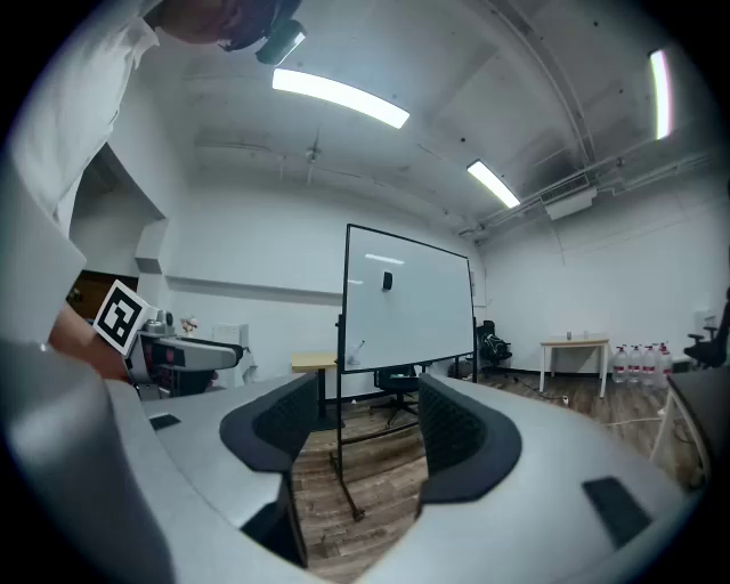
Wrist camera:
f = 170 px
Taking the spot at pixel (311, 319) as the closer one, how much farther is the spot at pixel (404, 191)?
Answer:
My estimate is 36 cm.
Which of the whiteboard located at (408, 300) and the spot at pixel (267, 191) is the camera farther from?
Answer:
The spot at pixel (267, 191) is the farther one.
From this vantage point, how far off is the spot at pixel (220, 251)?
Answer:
Around 173 cm.
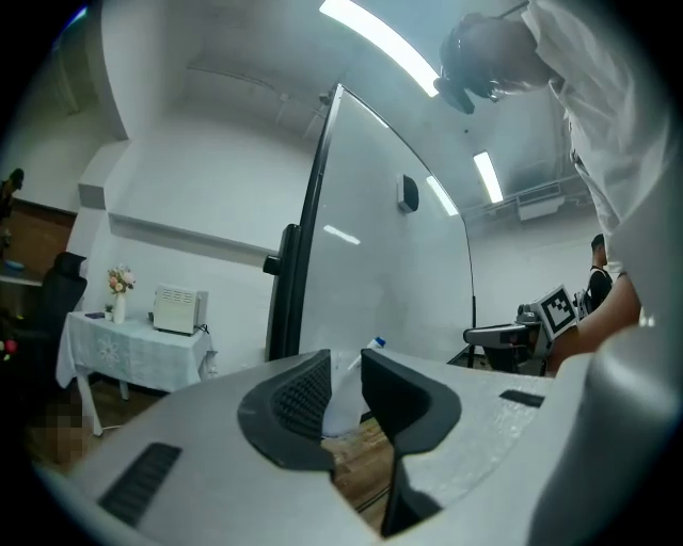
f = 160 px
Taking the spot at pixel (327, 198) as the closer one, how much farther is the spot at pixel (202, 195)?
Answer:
My estimate is 84 cm.
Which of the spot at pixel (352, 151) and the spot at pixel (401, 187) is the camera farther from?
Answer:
The spot at pixel (401, 187) is the farther one.
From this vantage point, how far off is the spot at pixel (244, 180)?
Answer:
Around 133 cm.
